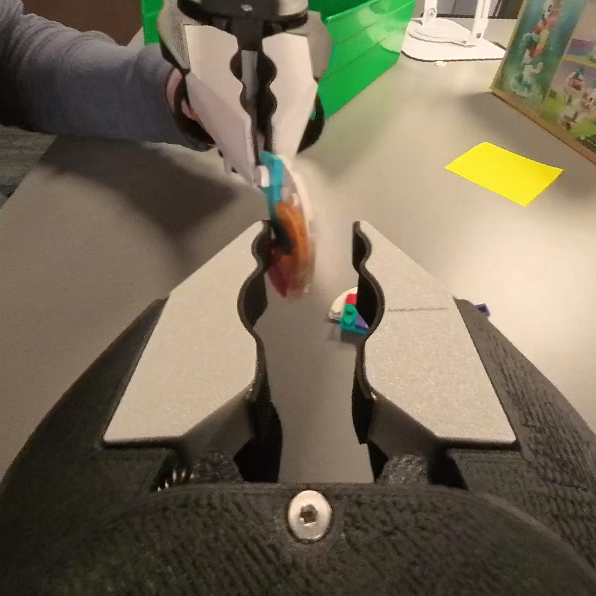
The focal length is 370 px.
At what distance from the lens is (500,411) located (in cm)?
6.9

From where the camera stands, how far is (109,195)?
290mm

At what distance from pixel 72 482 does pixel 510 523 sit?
64mm

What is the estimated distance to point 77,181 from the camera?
0.30 m

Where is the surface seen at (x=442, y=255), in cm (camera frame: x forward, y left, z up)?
(25.4, -10.3, 3.2)

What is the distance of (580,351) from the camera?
0.680 feet

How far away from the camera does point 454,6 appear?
7.755ft

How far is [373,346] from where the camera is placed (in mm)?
82

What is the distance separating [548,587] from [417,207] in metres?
0.27

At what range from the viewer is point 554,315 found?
22.3 cm

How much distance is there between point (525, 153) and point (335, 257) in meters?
0.25

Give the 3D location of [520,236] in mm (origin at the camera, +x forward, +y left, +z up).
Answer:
(267, -169, 49)

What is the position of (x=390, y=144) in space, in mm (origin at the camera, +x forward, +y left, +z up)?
(348, -94, 155)

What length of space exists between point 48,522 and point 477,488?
63 mm

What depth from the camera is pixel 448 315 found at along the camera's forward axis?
3.49 inches

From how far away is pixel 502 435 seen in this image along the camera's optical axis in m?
0.07

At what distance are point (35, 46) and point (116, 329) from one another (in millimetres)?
270
